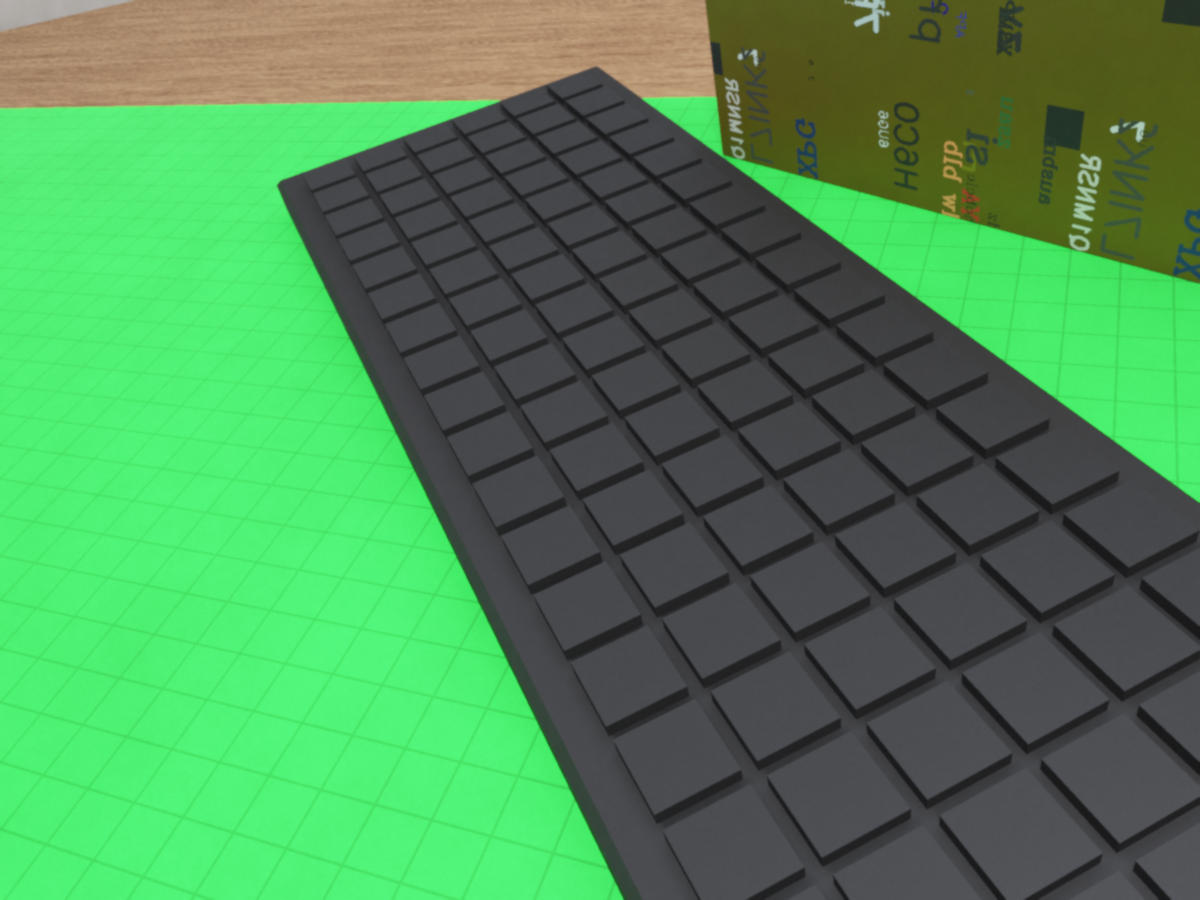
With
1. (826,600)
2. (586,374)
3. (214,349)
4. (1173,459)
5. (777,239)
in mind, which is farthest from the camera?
(214,349)

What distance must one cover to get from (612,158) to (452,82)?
204.2cm

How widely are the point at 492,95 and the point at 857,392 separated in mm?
2059

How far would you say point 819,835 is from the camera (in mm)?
163

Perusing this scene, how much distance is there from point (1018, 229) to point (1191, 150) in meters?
0.052

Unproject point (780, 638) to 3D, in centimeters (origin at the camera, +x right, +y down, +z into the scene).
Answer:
(3.3, 3.5, 19.5)

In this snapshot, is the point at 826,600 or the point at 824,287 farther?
the point at 824,287

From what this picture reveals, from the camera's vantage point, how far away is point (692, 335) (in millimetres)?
264

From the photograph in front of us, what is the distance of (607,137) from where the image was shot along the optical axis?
0.357 metres

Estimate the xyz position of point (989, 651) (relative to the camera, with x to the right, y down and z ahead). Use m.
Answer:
(0.068, 0.035, 0.185)

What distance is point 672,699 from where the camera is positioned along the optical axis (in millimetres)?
188

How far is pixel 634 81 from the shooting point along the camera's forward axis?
6.818 ft

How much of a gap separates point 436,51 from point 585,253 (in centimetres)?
228.2

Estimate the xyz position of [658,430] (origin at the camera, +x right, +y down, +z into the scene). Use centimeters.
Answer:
(1.3, -0.4, 24.0)

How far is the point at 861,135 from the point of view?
1.041ft

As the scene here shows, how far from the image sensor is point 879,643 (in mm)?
187

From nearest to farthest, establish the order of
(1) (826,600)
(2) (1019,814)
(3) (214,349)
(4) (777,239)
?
(2) (1019,814), (1) (826,600), (4) (777,239), (3) (214,349)

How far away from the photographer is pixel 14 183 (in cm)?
46.3

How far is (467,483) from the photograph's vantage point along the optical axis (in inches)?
9.56

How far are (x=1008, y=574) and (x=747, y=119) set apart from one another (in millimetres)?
203

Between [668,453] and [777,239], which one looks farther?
[777,239]

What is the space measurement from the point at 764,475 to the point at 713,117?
20.5 cm
